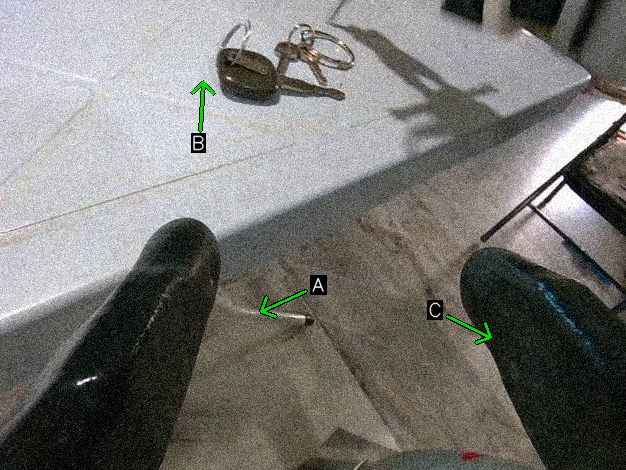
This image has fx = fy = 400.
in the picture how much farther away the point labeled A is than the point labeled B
Around 0.671 meters.
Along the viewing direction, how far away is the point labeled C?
Around 0.090 meters.
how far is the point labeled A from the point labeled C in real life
Around 0.827 meters.
